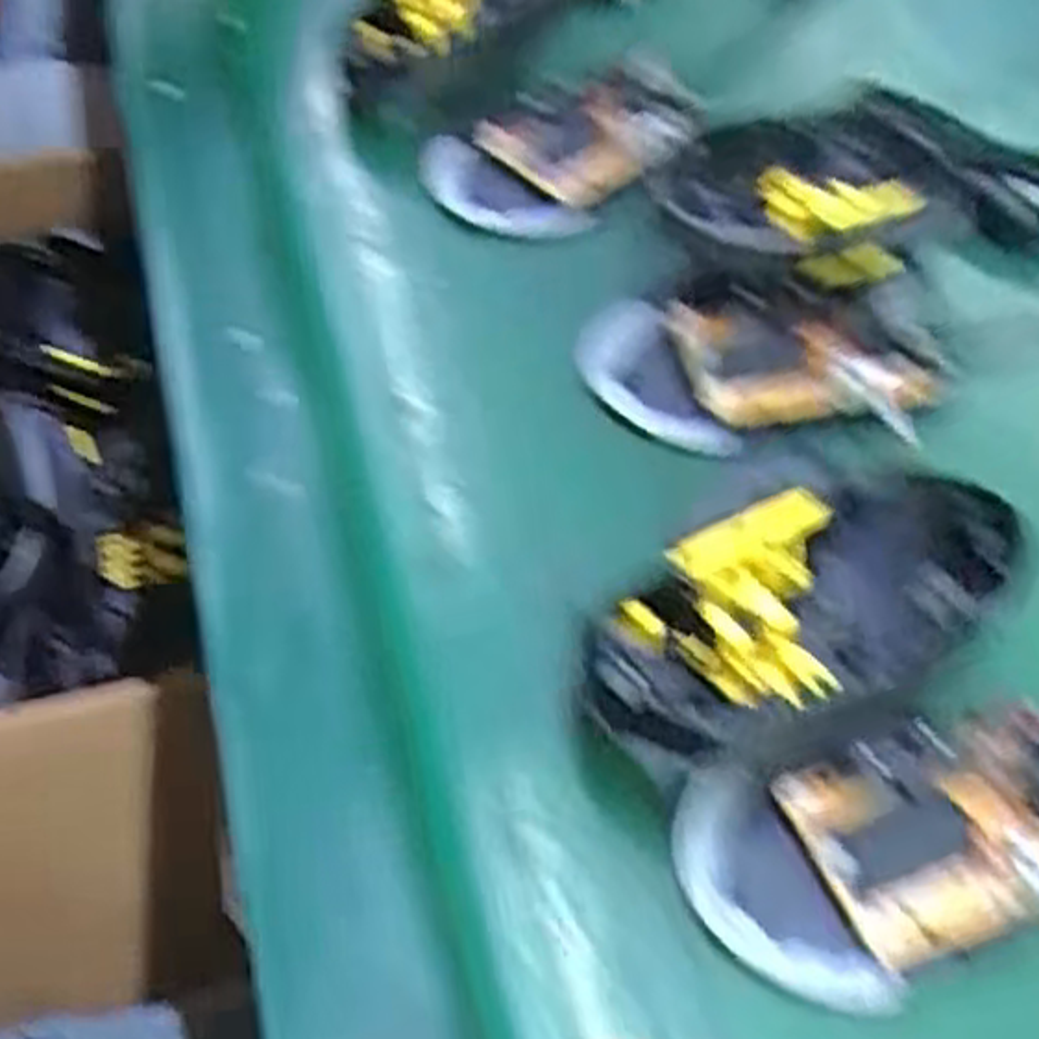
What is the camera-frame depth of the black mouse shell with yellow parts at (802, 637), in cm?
34.4
